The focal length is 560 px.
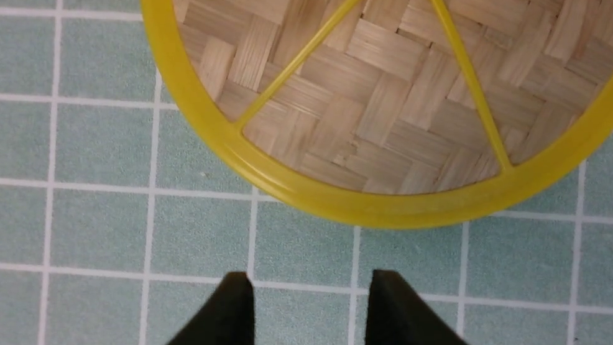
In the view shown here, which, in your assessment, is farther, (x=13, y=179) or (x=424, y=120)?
(x=13, y=179)

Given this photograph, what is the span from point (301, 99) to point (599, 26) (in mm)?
119

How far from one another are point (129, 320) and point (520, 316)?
0.564 ft

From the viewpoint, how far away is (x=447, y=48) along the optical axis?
0.216 meters

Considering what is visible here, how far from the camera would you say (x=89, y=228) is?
25.2 cm

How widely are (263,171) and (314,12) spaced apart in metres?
0.066

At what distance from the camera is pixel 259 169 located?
0.753 ft

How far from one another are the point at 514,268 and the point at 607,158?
0.200 feet

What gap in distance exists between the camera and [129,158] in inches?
9.89

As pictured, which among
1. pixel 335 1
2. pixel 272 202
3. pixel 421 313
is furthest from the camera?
pixel 272 202

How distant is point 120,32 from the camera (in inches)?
9.89

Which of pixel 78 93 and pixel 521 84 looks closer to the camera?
pixel 521 84

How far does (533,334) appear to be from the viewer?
24.4 centimetres

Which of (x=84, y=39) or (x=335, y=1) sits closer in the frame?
(x=335, y=1)

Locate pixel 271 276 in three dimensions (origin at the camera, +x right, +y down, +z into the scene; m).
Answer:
(-0.015, 0.046, 0.249)

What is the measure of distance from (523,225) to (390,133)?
0.245 ft

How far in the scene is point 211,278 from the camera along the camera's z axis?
0.820ft

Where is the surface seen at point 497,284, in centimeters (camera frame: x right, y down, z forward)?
(8.2, 4.8, 24.5)

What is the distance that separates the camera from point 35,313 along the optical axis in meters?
0.254

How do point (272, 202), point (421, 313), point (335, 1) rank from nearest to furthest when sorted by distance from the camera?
point (421, 313) < point (335, 1) < point (272, 202)

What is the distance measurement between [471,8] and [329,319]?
0.141m

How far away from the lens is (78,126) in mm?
252

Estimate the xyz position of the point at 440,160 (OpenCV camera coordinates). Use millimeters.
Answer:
(53, -5, 223)
